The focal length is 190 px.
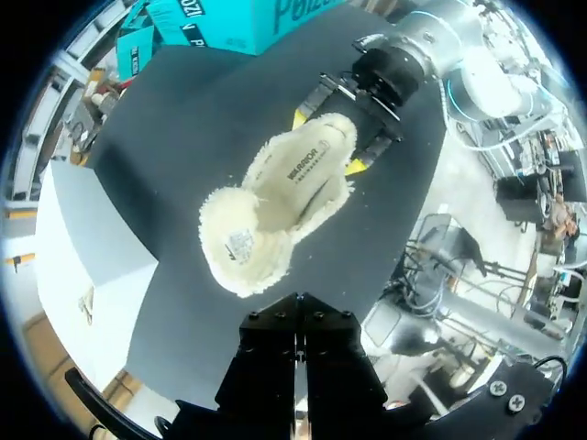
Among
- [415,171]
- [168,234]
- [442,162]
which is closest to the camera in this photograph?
[168,234]

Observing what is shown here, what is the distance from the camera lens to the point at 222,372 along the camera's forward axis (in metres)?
0.266

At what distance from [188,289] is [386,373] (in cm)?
164.2

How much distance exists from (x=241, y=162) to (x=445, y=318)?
1.225 m

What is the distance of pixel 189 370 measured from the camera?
260mm

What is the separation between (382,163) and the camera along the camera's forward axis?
0.890 ft

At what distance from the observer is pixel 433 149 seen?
0.280 meters

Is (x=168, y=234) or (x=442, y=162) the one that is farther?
(x=442, y=162)

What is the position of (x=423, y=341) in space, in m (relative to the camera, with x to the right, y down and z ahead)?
(0.659, 0.615, 0.740)

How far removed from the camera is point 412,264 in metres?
0.933

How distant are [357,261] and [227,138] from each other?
26.5 centimetres

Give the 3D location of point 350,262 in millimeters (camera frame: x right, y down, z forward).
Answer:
(75, 54, 274)

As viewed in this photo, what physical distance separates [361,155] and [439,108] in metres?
0.285

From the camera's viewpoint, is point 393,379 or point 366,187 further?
point 393,379

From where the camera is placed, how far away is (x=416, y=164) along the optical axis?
0.277 meters

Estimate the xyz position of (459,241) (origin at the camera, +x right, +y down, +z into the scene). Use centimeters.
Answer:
(82.9, 8.0, 75.4)

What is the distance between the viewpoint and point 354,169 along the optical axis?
238mm

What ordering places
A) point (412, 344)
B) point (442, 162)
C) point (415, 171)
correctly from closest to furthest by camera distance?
point (415, 171) → point (412, 344) → point (442, 162)

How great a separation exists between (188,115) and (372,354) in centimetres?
154.8

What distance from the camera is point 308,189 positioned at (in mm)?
240

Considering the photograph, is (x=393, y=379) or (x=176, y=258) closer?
(x=176, y=258)

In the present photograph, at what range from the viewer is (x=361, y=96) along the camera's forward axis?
19.0 centimetres

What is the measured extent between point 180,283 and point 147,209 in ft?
0.436
